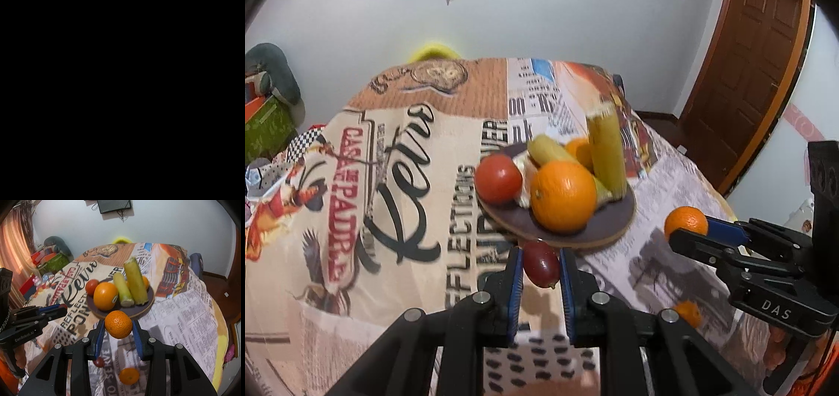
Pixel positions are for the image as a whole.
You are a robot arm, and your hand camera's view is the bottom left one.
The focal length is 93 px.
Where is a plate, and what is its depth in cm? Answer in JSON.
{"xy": [148, 304], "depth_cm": 21.4}
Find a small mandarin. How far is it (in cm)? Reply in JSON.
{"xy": [118, 326], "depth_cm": 10.1}
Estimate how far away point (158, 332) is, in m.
0.178
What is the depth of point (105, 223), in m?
0.918
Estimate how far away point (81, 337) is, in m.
0.198
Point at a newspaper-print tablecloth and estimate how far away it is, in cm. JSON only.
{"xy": [188, 321], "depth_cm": 17.1}
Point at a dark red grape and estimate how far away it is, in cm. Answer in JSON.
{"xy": [99, 362], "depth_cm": 14.1}
